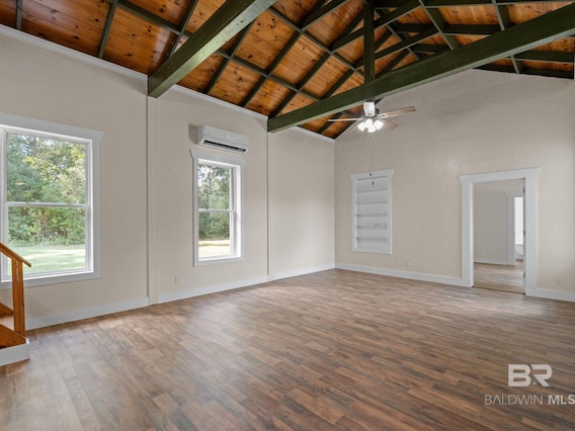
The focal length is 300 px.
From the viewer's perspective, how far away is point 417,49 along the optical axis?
18.7 ft

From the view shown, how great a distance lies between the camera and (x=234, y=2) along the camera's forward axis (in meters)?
2.96

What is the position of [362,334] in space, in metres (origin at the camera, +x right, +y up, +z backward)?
(0.85, -1.34, -3.37)

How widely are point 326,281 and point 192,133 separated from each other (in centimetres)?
387

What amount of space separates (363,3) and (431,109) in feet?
8.73

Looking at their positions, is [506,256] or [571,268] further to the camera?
[506,256]

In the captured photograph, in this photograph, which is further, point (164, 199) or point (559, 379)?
point (164, 199)

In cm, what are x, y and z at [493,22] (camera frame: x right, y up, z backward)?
(285, 267, -416)

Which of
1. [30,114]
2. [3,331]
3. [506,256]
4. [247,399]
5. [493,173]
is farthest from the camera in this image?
[506,256]

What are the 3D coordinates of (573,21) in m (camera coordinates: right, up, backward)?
(2.88, 1.95, -3.03)

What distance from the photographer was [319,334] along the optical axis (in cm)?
337

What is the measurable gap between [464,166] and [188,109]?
5.20 m

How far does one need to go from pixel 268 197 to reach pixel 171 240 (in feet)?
7.40

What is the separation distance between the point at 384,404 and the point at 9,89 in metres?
4.93

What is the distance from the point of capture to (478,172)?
5.64 metres

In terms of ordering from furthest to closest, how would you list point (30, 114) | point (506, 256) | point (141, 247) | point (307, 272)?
1. point (506, 256)
2. point (307, 272)
3. point (141, 247)
4. point (30, 114)

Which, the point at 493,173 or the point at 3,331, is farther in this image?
the point at 493,173

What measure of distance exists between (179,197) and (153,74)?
188 centimetres

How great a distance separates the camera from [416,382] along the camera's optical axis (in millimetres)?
2369

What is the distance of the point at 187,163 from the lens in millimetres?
4980

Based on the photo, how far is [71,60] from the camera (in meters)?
3.82

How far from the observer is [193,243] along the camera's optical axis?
5047 mm

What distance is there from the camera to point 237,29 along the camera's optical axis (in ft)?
10.3
